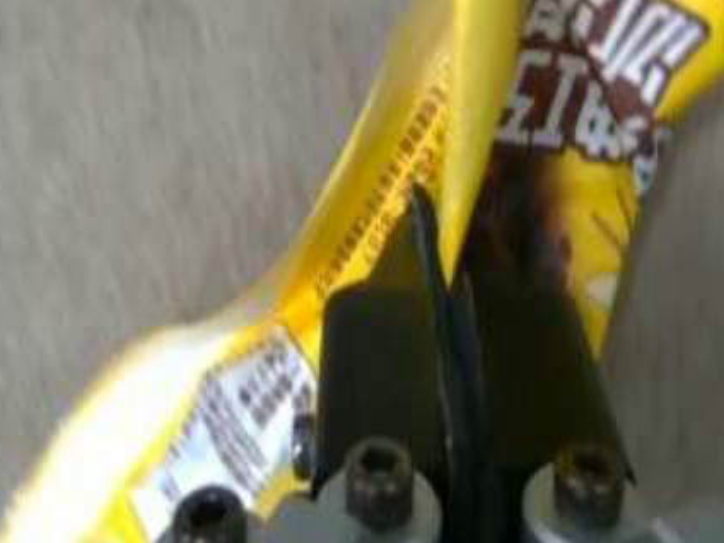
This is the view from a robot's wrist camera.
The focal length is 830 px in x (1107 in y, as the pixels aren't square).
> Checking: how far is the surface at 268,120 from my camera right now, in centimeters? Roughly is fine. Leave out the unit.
17
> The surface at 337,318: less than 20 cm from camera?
yep
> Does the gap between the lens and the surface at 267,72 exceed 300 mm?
nope
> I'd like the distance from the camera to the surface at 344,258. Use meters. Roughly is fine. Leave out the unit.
0.15
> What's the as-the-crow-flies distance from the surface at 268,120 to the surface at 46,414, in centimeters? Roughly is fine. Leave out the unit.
6
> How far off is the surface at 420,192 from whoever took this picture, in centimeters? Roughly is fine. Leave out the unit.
14
